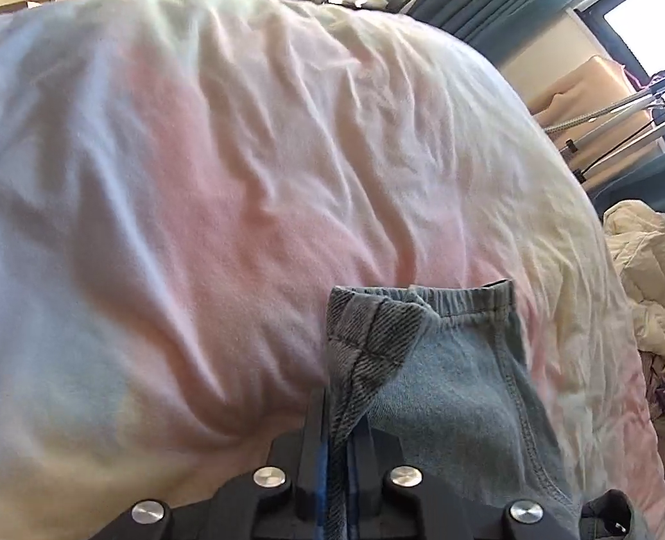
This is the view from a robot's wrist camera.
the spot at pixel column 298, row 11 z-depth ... 29.8 cm
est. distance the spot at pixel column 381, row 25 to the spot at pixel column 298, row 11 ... 9.4 cm
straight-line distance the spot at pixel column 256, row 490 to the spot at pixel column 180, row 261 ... 11.3 cm
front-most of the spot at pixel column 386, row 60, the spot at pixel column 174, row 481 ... the spot at pixel column 174, row 481
